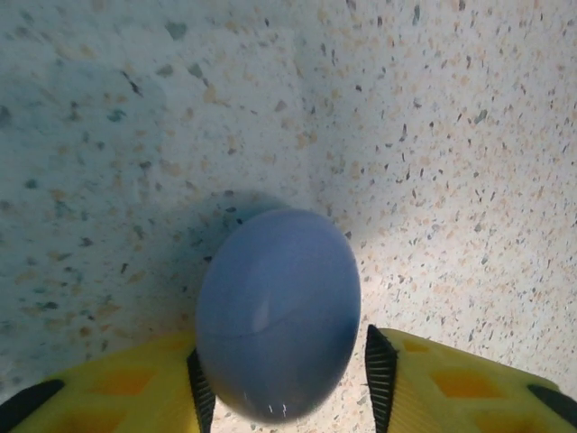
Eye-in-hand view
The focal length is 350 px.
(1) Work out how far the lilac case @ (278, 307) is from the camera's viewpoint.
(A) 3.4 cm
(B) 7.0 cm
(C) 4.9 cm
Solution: B
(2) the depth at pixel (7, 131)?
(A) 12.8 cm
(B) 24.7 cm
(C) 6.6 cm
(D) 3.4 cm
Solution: C
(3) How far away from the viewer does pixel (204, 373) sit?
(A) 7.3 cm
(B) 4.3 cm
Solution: A
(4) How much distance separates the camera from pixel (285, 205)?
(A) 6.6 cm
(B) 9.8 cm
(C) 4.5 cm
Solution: B
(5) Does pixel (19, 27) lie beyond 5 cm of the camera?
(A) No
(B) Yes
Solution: B
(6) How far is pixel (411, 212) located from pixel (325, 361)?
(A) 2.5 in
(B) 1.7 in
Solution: A
